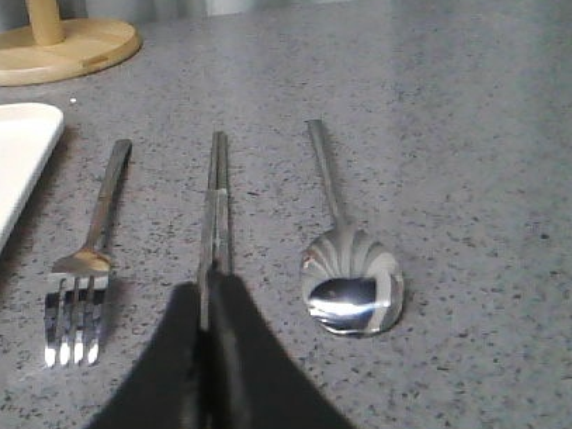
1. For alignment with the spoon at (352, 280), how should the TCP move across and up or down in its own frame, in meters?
0.053 meters right; 0.065 meters down
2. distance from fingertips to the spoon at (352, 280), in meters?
about 0.147 meters
